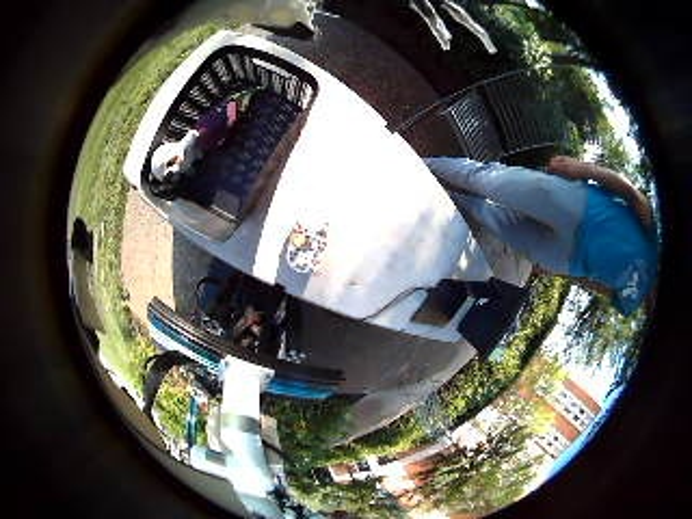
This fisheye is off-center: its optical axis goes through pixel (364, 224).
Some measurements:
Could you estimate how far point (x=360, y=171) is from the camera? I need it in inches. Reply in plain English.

Point (x=360, y=171) is at a depth of 17.1 in.

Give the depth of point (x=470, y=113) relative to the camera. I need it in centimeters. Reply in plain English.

Point (x=470, y=113) lies at roughly 60.3 cm from the camera.

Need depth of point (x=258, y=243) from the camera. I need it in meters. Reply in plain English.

Point (x=258, y=243) has a depth from the camera of 0.398 m.

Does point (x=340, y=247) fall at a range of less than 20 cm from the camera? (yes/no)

No.

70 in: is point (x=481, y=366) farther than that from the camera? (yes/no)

Yes.

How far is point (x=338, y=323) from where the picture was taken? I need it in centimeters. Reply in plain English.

Looking through the camera, point (x=338, y=323) is about 119.5 cm away.

